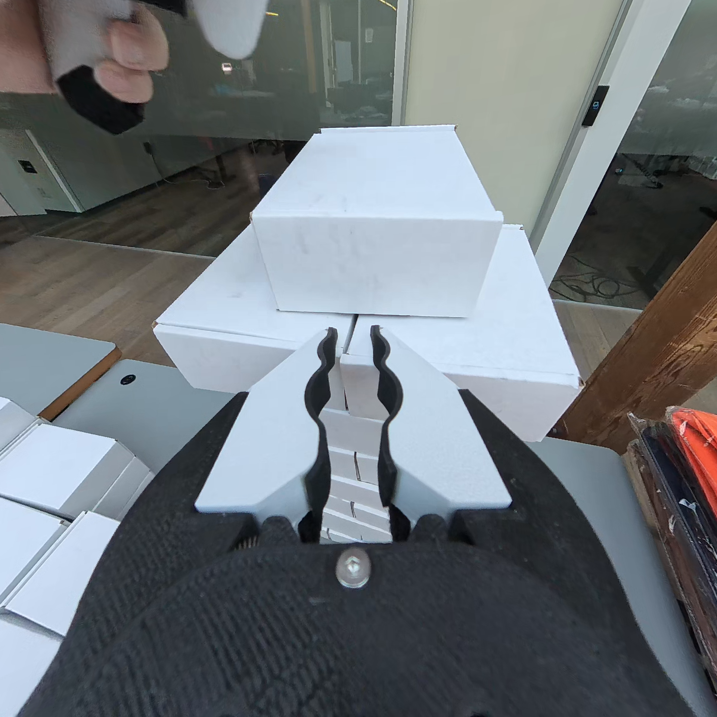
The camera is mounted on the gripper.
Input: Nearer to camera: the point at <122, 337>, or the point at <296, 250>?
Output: the point at <296, 250>
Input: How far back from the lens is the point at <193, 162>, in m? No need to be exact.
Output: ~4.4 meters
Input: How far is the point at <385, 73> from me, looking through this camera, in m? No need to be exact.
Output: ~1.6 meters
